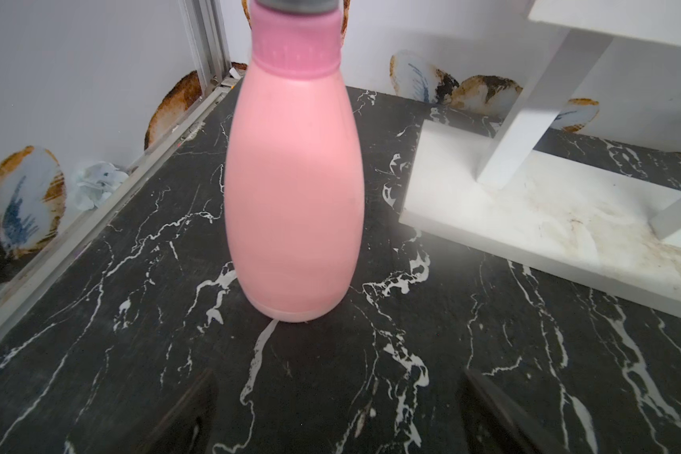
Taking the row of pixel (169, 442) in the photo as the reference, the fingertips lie above it.
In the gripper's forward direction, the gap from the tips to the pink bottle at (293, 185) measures 3.0 cm.
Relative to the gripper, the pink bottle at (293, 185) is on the left.
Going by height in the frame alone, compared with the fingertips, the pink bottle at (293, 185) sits higher.
